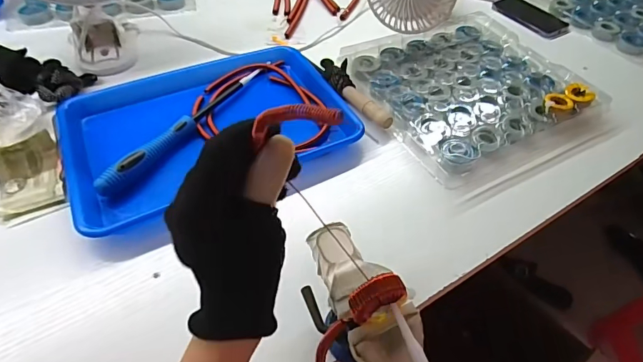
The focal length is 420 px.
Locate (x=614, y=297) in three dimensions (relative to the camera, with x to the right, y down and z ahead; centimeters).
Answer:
(83.7, 33.4, 111.7)

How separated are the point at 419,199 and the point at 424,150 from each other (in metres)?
0.06

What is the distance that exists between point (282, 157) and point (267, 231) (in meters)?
0.05

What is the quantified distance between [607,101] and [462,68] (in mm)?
216

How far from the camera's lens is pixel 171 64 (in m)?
0.74

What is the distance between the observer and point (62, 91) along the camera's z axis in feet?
2.09

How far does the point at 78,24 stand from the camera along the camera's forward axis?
2.165 feet

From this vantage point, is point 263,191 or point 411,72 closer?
point 263,191

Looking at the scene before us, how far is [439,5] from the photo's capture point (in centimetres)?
65.0

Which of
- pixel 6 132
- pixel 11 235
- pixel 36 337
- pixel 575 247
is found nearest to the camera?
pixel 36 337

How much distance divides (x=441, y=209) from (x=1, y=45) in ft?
2.30

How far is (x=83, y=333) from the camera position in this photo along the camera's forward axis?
0.44 metres

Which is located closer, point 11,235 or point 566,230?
point 11,235

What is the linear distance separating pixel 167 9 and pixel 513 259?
3.506ft

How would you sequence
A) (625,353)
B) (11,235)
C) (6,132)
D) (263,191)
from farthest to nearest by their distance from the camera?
(625,353)
(6,132)
(11,235)
(263,191)

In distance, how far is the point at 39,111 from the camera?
1.977 ft

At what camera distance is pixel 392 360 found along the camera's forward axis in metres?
0.30

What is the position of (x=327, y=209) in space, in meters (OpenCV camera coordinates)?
(0.011, 0.034, 0.520)

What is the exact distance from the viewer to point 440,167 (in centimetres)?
50.9

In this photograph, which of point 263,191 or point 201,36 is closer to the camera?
point 263,191

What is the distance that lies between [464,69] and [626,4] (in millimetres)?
463

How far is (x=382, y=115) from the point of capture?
22.32 inches

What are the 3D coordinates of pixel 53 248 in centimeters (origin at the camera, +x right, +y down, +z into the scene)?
(-26.8, 6.7, 47.7)
